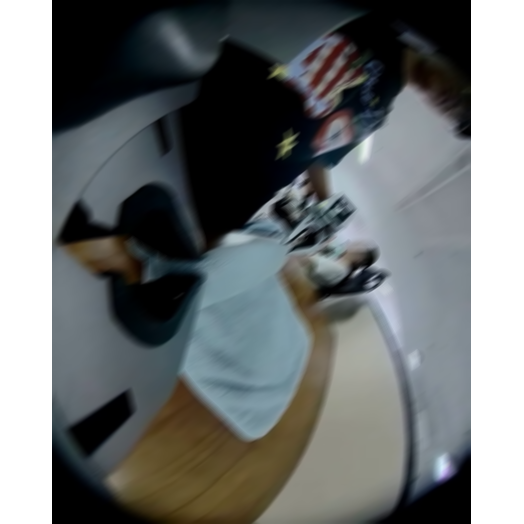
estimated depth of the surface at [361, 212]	313.5 cm
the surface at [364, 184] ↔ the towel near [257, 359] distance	499.1 cm
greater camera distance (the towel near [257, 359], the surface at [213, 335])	the towel near [257, 359]
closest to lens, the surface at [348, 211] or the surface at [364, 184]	the surface at [348, 211]
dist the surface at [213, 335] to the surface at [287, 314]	20.4 cm
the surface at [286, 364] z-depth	22.3 cm
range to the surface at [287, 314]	30.2 cm
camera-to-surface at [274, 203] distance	191.4 cm
